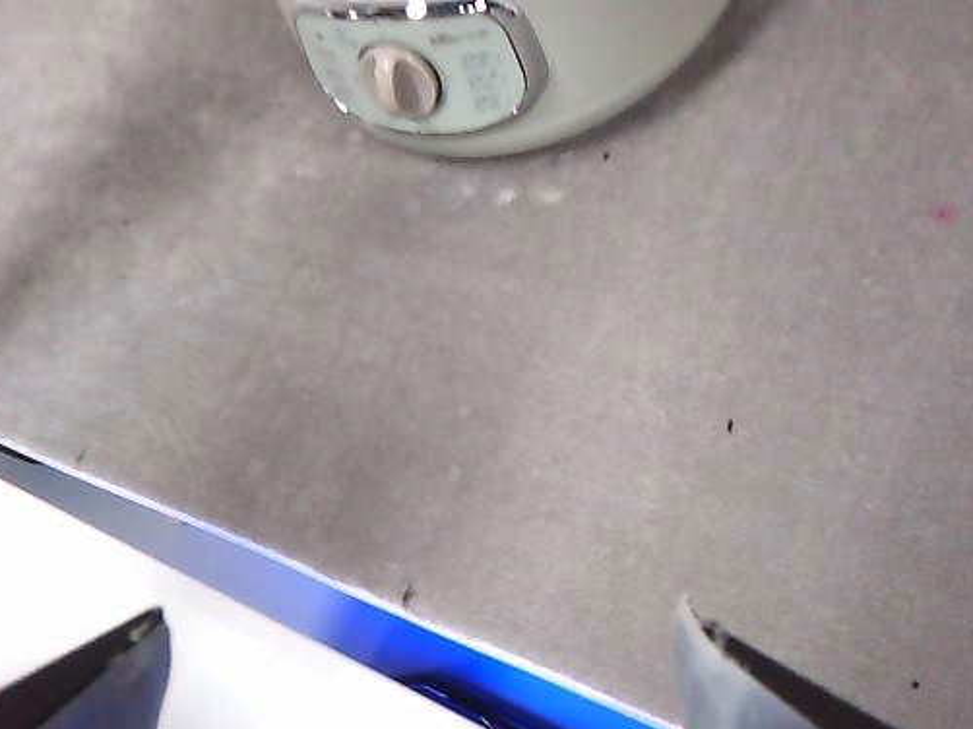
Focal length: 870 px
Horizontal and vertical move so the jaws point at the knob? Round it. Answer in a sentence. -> Shift it 1 inch left and 3 inches up.
